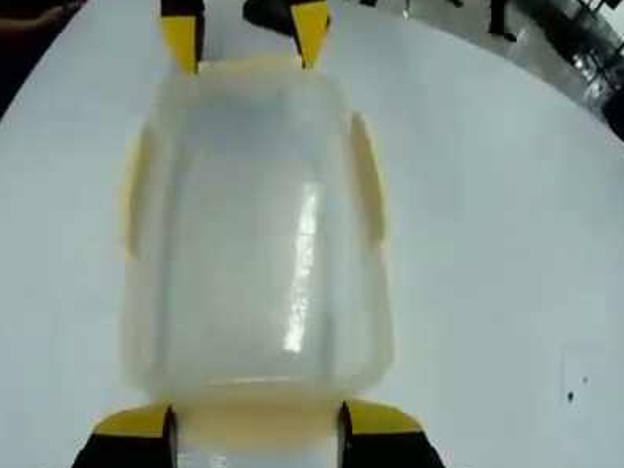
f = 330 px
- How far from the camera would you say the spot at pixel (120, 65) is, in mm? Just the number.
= 259
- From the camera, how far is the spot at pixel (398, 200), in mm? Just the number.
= 261
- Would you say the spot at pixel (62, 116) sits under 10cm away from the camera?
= No
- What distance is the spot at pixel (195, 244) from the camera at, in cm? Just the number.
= 19
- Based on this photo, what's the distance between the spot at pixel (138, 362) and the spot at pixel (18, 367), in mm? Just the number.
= 92
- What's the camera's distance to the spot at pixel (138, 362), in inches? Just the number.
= 7
